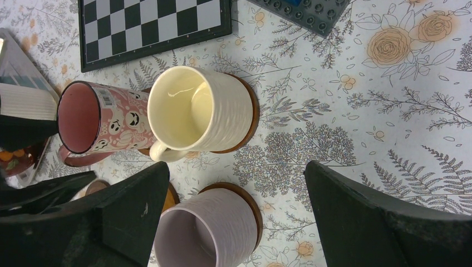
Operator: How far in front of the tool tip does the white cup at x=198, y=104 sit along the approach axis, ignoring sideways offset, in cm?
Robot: Around 16.0cm to go.
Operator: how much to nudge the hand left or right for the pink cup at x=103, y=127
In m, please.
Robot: Estimate: 0.149m left.
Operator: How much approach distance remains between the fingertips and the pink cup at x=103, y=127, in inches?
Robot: Looks like 3.8in.
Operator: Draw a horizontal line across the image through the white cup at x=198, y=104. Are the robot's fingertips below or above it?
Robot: The robot's fingertips appear below the white cup at x=198, y=104 in the image.
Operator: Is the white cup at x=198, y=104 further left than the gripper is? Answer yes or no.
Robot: yes
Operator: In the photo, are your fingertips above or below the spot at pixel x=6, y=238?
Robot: In the photo, the fingertips are above the spot at pixel x=6, y=238.
